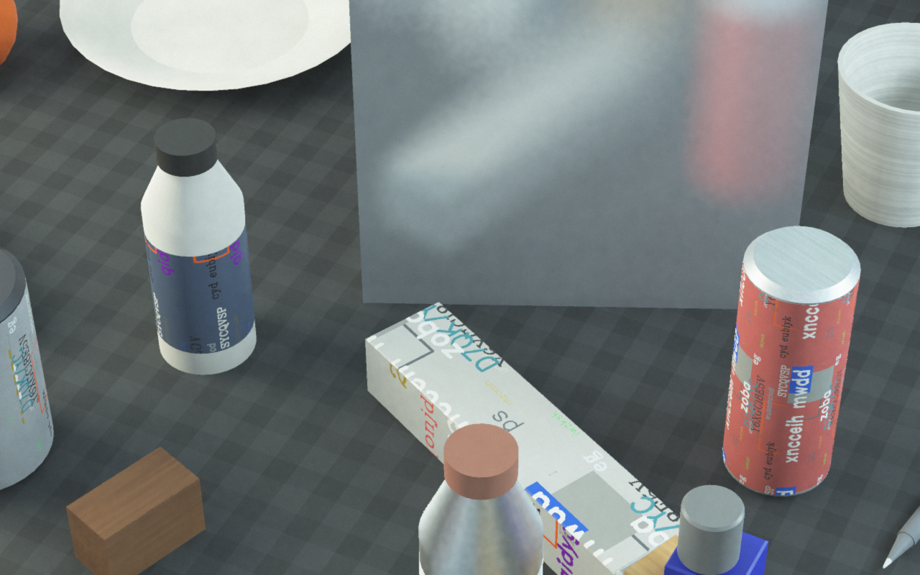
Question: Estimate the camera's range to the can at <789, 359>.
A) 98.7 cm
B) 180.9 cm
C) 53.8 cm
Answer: A

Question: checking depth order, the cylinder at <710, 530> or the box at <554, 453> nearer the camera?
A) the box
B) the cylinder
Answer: B

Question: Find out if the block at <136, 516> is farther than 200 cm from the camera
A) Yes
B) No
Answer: B

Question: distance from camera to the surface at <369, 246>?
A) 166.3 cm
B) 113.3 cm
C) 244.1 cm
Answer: B

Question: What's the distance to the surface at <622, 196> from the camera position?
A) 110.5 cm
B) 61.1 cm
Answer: A

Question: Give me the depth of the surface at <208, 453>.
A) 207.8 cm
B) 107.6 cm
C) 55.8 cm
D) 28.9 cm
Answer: B

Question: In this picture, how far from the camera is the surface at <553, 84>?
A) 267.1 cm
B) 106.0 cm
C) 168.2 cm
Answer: B

